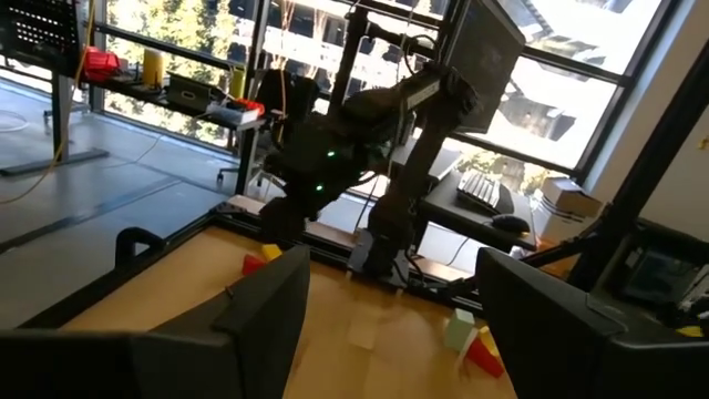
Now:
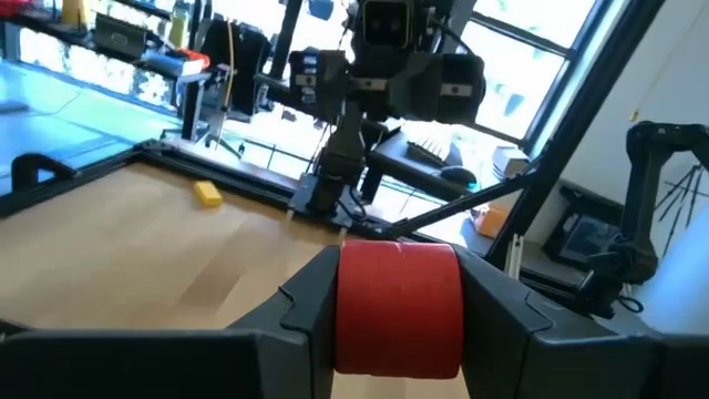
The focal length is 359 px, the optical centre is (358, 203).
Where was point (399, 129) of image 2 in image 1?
[448, 174]
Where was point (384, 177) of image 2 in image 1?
[433, 223]
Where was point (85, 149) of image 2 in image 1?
[155, 189]
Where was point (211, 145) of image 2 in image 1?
[262, 184]
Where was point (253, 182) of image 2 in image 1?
[313, 241]
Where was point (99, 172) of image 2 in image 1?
[182, 239]
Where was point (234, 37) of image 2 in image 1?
[286, 84]
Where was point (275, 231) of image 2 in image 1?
[336, 293]
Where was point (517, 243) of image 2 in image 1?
hidden
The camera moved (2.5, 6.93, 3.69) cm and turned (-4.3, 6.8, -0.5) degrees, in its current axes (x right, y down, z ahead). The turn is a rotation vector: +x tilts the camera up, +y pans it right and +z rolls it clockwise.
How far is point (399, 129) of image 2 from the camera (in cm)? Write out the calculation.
Match in image 1: (448, 174)
Lens distortion: small
Corrected for the turn = (448, 174) rotated by (4.3, -6.8, 0.5) degrees = (405, 148)
Disparity in y = 148 - 129 = 19 px
Pixels from centre = 148 - 203 = -55 px
Depth = (focal length * move down - pixels from centre * move ahead) / disparity = (359 * 6.93 - (-55) * 3.69) / 19 = (2487.87 - (-202.95)) / 19 = 2690.82 / 19 = 141.6 cm
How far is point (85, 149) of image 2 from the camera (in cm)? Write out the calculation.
Match in image 1: (155, 189)
Lens distortion: small
Corrected for the turn = (155, 189) rotated by (4.3, -6.8, 0.5) degrees = (93, 158)
Disparity in y = 158 - 149 = 9 px, too small to triangulate
Estimated depth ≈ 253.4 cm
